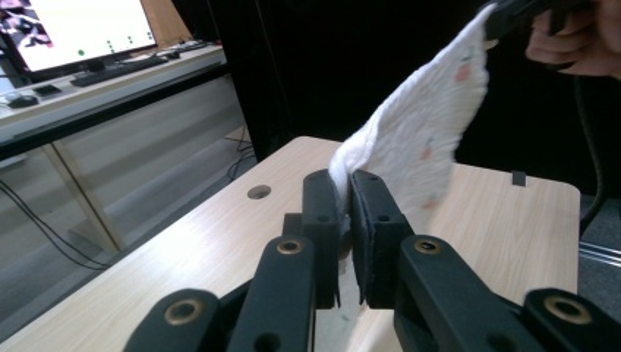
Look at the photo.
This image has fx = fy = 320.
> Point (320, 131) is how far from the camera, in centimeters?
125.9 cm
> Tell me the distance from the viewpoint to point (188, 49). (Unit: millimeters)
1553 mm
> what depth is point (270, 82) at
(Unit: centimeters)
126.3 cm
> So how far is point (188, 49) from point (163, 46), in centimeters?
21.4 cm
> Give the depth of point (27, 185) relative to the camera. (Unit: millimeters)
1198 mm
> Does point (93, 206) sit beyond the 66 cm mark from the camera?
yes
